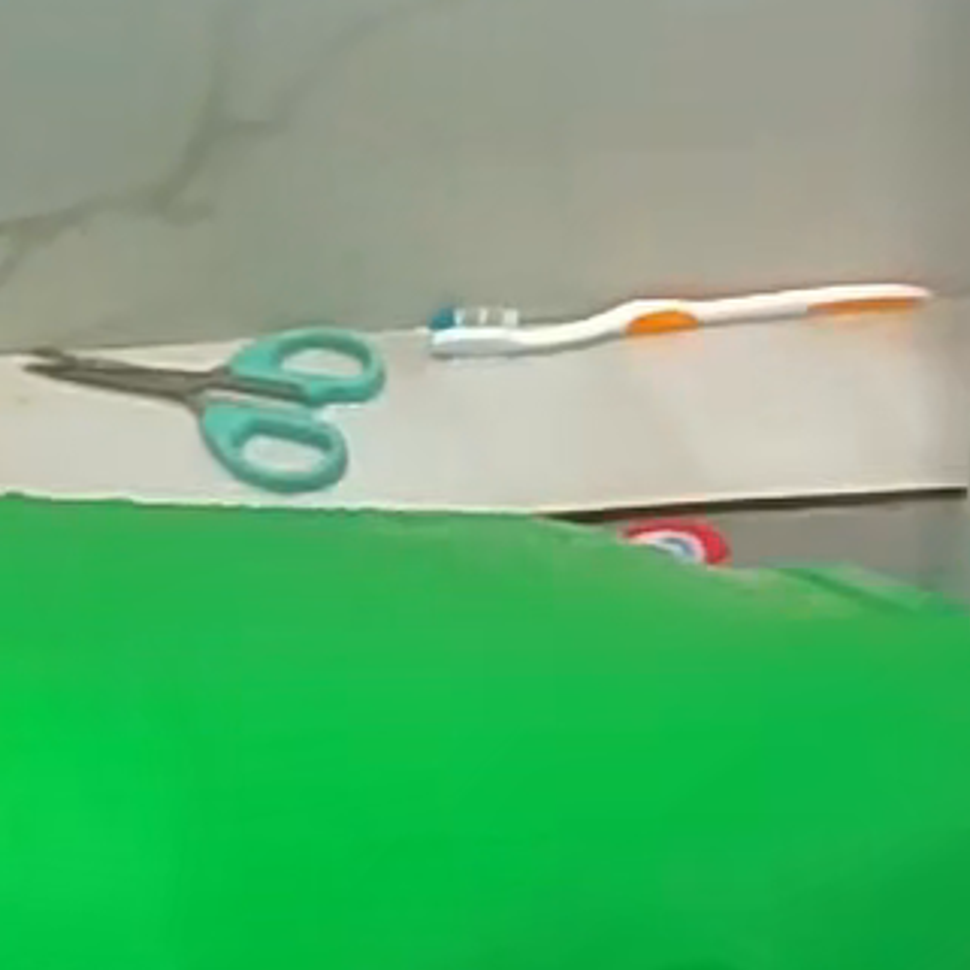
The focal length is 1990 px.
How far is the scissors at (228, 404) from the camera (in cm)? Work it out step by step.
Opposite edges: (33, 373), (374, 346)
Real size parallel to the image plane ≈ 11.7 cm
Size in the image = √((374 - 33)² + (373 - 346)²) = 342 px
Depth = focal length · real size / size in the image = 1990 · 11.7 / 342 = 68.1 cm
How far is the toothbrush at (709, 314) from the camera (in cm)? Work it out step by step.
Opposite edges: (426, 336), (927, 302)
Real size parallel to the image plane ≈ 17.6 cm
Size in the image = √((927 - 426)² + (336 - 302)²) = 502 px
Depth = focal length · real size / size in the image = 1990 · 17.6 / 502 = 69.8 cm
